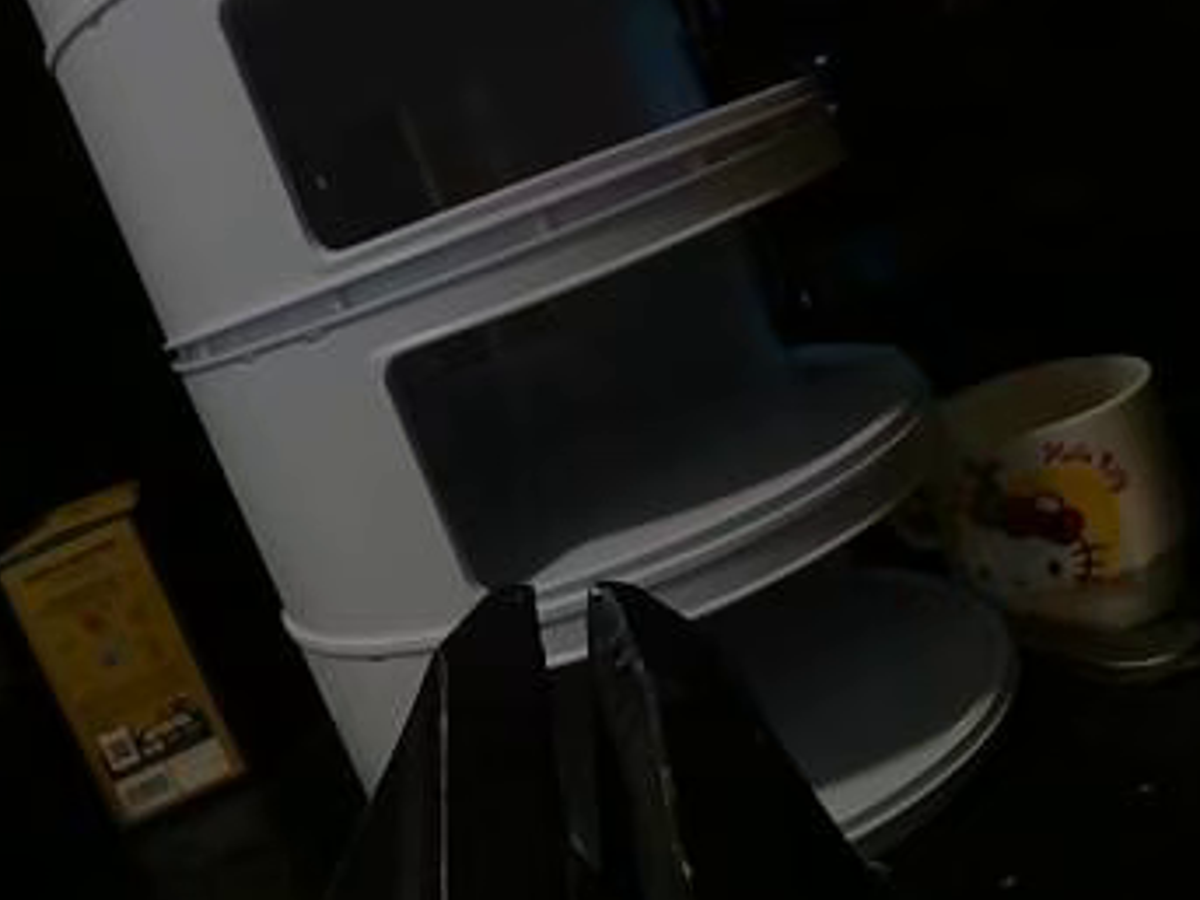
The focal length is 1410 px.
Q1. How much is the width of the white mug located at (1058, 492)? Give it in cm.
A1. 7.9

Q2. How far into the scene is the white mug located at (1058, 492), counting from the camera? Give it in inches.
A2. 19.0

